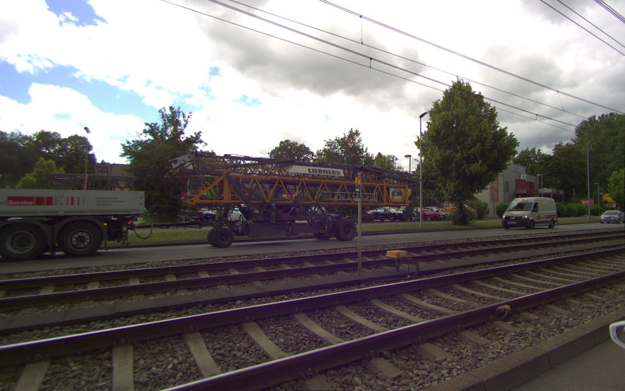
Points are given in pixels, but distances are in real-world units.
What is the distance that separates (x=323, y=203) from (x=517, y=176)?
183 feet

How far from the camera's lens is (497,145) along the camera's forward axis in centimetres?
2555

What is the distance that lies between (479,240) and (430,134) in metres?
16.0

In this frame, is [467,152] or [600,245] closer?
[600,245]

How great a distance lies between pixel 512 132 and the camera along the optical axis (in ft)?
83.4

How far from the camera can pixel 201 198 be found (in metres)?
12.9

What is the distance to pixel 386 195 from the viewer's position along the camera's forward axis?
1789cm

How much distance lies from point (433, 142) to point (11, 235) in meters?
26.0

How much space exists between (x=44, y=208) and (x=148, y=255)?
327 centimetres

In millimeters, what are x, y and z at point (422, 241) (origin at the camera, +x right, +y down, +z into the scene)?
(4045, 1590, 12030)

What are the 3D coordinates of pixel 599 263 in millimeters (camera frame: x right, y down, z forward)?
(7349, 1616, 8278)

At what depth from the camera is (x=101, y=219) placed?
10655mm

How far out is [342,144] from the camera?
28394mm

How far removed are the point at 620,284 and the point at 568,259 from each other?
3.26 metres

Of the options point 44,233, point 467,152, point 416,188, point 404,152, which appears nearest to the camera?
point 44,233

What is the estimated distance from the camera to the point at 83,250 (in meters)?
11.2

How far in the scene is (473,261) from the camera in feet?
25.3

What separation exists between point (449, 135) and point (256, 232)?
720 inches

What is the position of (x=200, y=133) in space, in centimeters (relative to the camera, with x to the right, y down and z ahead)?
(-785, -421, 2194)

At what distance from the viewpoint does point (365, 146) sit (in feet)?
99.1

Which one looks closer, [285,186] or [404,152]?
[285,186]

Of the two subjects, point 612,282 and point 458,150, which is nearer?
point 612,282

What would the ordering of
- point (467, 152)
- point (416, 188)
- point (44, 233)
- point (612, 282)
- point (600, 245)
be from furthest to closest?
1. point (467, 152)
2. point (416, 188)
3. point (600, 245)
4. point (44, 233)
5. point (612, 282)
